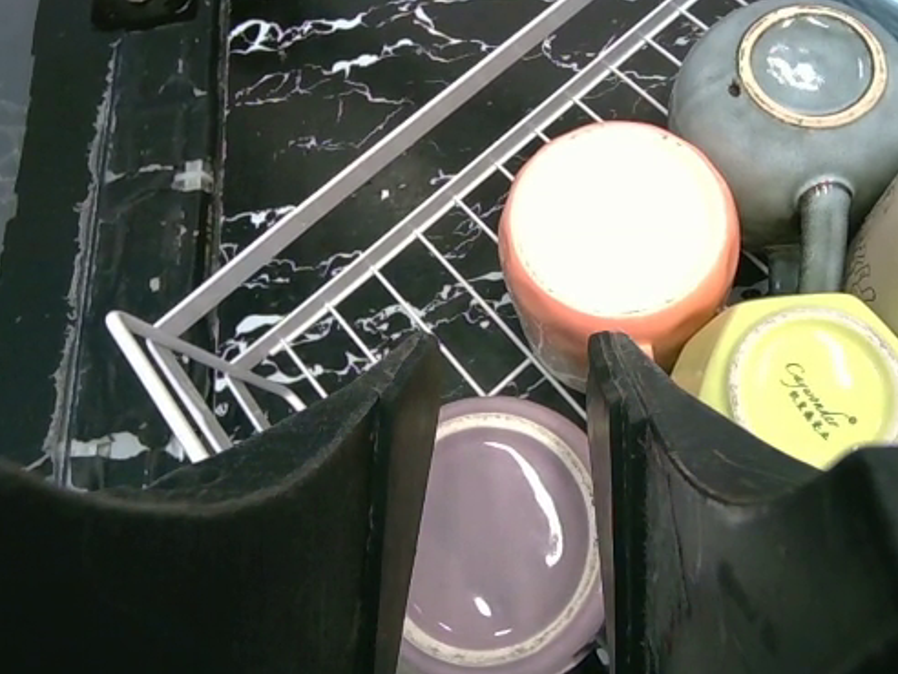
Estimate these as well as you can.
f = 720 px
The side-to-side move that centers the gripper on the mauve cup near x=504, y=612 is 6 millimetres to the left.
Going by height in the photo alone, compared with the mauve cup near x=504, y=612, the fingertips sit higher.
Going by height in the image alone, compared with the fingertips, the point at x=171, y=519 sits lower.
